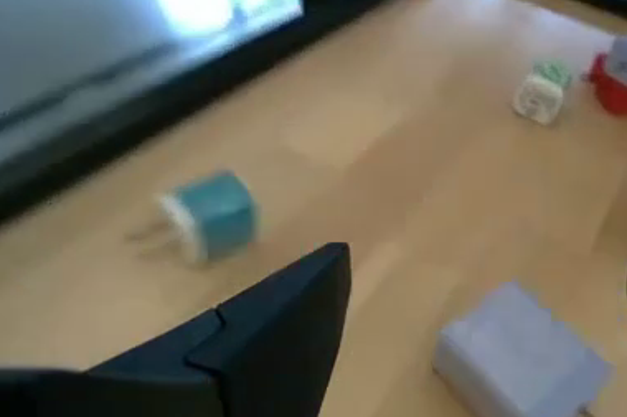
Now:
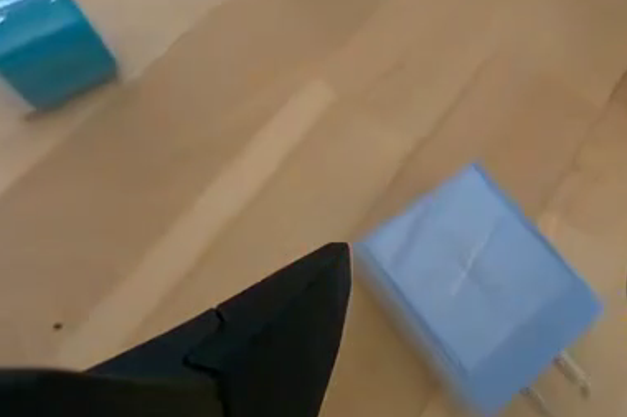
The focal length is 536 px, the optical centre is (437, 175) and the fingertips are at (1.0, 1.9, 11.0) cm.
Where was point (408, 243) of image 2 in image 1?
[476, 328]
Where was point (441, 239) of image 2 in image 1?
[497, 325]
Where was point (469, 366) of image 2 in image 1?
[525, 409]
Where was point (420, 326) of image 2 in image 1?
[491, 382]
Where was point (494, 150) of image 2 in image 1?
[519, 278]
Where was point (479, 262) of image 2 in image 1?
[524, 339]
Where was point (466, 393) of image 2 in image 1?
out of view
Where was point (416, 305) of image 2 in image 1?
[486, 368]
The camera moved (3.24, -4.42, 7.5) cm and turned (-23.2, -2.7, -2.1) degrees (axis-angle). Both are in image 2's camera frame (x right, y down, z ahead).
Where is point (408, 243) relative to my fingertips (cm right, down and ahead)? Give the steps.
In image 1: (476, 328)
Lens distortion: small
With the camera's turn undone = (476, 328) rotated by (23.2, 2.7, 2.1) degrees = (499, 109)
Disparity in y = 109 - 243 = -134 px
Pixels from centre = 109 - 175 = -66 px
Depth = (focal length * move down - pixels from centre * move ahead) / disparity = (536 * (-4.42) - (-66) * 7.5) / (-134) = (-2369.12 - (-495)) / (-134) = -1874.12 / (-134) = 14.0 cm
Right of the camera = (x - centre x) * depth / focal length = (408 - 437) * 14.0 / 536 = -0.8 cm
Down from the camera = (y - centre y) * depth / focal length = (243 - 175) * 14.0 / 536 = 1.8 cm
Offset = (right, down, depth) - fingertips = (-0.8, 1.8, 14.0) - (1.0, 1.9, 11.0) = (-1.8, -0.1, 3.0) cm
Between the fingers? no
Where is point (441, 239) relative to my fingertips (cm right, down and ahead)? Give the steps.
In image 1: (497, 325)
Lens distortion: small
With the camera's turn undone = (497, 325) rotated by (23.2, 2.7, 2.1) degrees = (519, 107)
Disparity in y = 107 - 239 = -132 px
Pixels from centre = 107 - 175 = -68 px
Depth = (focal length * move down - pixels from centre * move ahead) / disparity = (536 * (-4.42) - (-68) * 7.5) / (-132) = (-2369.12 - (-510)) / (-132) = -1859.12 / (-132) = 14.1 cm
Right of the camera = (x - centre x) * depth / focal length = (441 - 437) * 14.1 / 536 = 0.1 cm
Down from the camera = (y - centre y) * depth / focal length = (239 - 175) * 14.1 / 536 = 1.7 cm
Offset = (right, down, depth) - fingertips = (0.1, 1.7, 14.1) - (1.0, 1.9, 11.0) = (-0.9, -0.2, 3.1) cm
Between the fingers? no
